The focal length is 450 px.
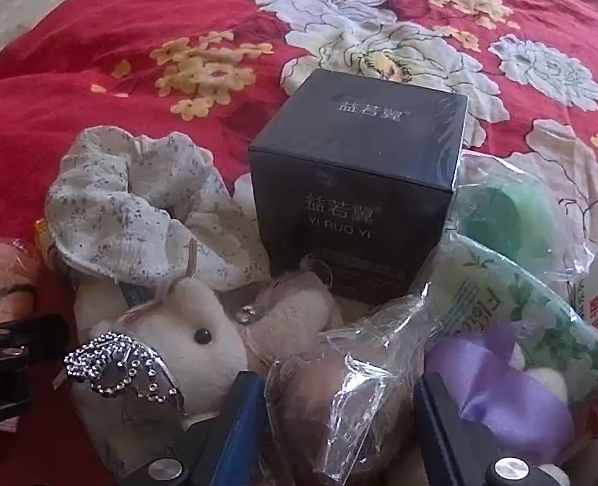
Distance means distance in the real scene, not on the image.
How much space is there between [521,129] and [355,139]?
0.512ft

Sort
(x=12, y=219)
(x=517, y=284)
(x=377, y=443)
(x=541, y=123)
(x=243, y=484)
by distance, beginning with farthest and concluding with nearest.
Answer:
(x=541, y=123), (x=12, y=219), (x=517, y=284), (x=377, y=443), (x=243, y=484)

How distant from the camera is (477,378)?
0.120m

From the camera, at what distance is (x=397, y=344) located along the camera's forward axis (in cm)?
12.0

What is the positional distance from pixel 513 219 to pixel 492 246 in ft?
0.046

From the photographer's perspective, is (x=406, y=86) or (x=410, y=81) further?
(x=410, y=81)

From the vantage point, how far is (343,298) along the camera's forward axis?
19.0cm

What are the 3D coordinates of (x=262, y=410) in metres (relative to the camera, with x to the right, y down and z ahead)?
(-0.010, 0.044, 0.111)

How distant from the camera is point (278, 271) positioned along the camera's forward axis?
0.196 m

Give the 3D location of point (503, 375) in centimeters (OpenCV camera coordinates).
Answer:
(6.1, 4.0, 12.0)

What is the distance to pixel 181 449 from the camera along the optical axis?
0.276 feet

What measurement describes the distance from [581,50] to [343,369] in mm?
421

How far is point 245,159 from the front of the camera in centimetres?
24.2

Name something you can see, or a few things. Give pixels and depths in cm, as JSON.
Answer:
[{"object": "rhinestone bow", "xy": [120, 366], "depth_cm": 10.3}, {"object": "purple-ribboned plush", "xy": [497, 388], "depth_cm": 11.7}, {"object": "white floral scrunchie", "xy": [136, 201], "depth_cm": 15.5}, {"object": "black box", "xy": [360, 179], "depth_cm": 14.9}, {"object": "brown puff", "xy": [345, 396], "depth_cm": 10.5}]

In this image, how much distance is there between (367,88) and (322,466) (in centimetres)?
15.1

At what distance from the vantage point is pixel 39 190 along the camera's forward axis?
0.219 metres

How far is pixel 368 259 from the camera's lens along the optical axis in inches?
6.70

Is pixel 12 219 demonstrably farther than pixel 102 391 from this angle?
Yes
